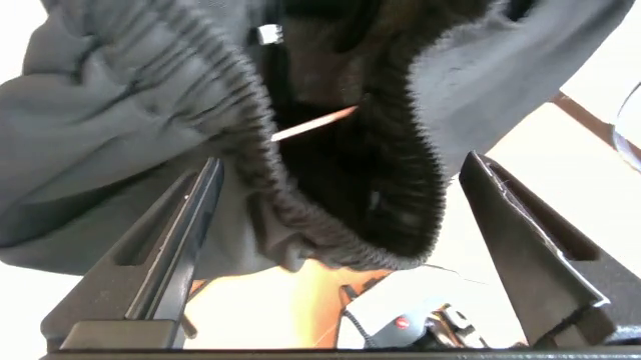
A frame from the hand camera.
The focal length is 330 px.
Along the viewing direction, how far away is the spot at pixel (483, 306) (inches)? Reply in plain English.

The range from the camera to the spot at pixel (483, 306) is 37.2 in.

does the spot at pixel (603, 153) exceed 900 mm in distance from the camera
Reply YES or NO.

YES.

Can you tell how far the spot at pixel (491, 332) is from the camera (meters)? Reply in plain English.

The camera is separated from the spot at pixel (491, 332) by 0.919 m.

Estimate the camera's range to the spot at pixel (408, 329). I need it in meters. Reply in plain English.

The spot at pixel (408, 329) is at a depth of 0.952 m.

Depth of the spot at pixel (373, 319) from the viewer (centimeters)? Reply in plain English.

Measured from the camera, the spot at pixel (373, 319) is 97.0 cm away.

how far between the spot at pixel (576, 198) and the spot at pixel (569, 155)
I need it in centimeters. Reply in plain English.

Taking depth into account, the spot at pixel (576, 198) and the spot at pixel (569, 155) are 18.2 cm apart.

